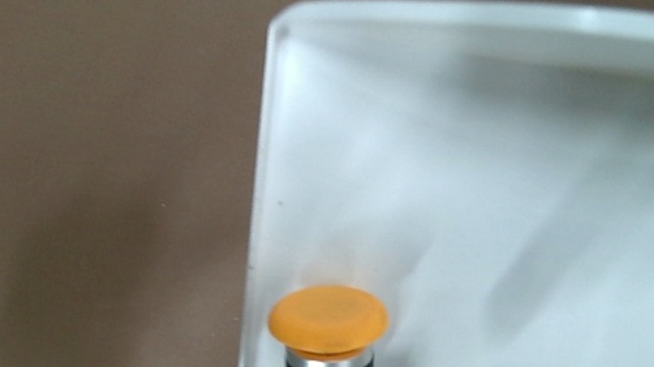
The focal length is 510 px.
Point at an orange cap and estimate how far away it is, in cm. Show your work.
Location: (322, 322)
Edge pixels: (269, 322), (387, 322)
Size in the image = 387 - 269 = 118 px
Physical size ≈ 4.0 cm
Distance = focal length * physical size / size in the image = 510 * 4.0 / 118 = 17.3 cm
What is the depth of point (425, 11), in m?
0.120
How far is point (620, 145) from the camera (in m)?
0.179
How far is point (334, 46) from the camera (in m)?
0.160
